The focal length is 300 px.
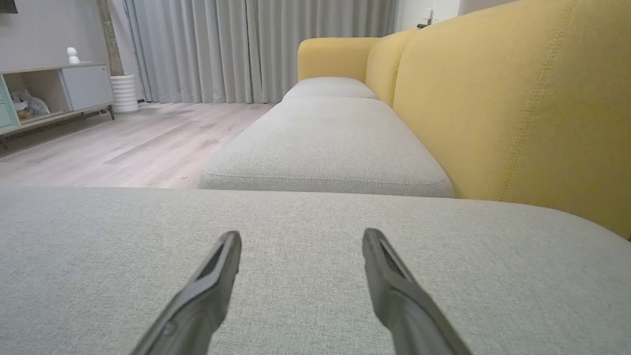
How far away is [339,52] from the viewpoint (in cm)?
270.7

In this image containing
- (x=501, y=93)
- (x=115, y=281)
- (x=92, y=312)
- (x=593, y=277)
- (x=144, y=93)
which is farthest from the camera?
(x=144, y=93)

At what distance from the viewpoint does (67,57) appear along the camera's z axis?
2591mm

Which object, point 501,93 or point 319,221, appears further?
point 501,93

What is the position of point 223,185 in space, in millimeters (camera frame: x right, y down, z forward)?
(-191, 18, 615)

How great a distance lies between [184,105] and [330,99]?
8.640 feet

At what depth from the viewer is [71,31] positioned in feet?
8.642

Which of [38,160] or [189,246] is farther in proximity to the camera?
[38,160]

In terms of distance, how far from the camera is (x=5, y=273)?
9.50 inches

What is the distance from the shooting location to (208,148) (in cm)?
193.7

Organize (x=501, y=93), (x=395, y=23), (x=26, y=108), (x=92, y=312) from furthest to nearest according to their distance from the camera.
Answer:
(x=395, y=23) > (x=26, y=108) > (x=501, y=93) > (x=92, y=312)

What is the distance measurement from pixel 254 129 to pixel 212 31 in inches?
122.73

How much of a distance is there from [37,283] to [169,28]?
3.920 meters

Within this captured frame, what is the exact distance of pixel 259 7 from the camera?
3.368m

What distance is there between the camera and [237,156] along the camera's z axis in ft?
2.201

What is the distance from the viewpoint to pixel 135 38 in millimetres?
3487

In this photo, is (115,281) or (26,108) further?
(26,108)

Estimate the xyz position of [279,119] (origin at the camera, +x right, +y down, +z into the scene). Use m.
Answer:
(-0.117, -0.183, 0.973)

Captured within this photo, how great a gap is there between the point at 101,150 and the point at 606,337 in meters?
2.323

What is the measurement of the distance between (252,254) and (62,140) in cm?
258.2

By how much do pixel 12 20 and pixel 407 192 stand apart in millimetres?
3060

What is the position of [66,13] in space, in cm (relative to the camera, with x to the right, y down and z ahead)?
(-217.5, -144.2, 258.5)

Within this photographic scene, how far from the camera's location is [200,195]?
0.433 metres
